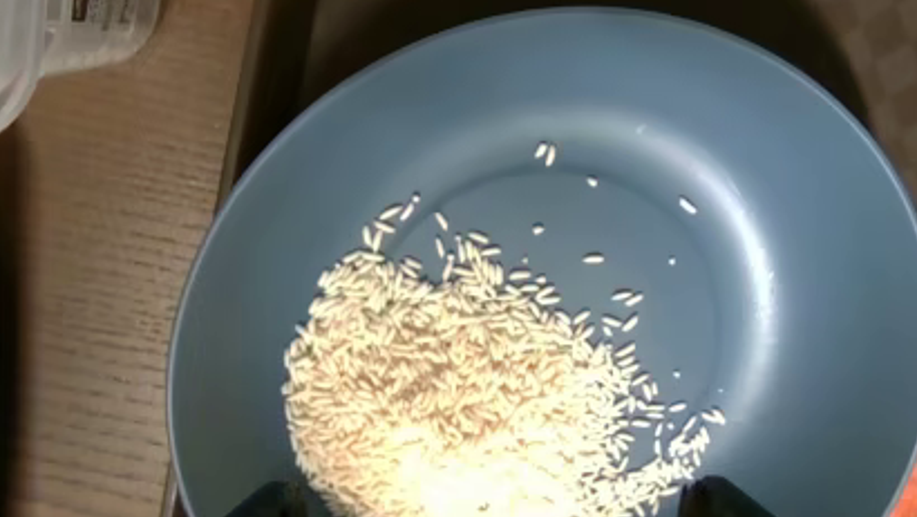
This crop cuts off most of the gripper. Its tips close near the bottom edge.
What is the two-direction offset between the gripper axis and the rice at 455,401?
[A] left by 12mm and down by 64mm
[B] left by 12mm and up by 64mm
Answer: A
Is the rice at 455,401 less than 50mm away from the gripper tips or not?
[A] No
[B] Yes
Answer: A
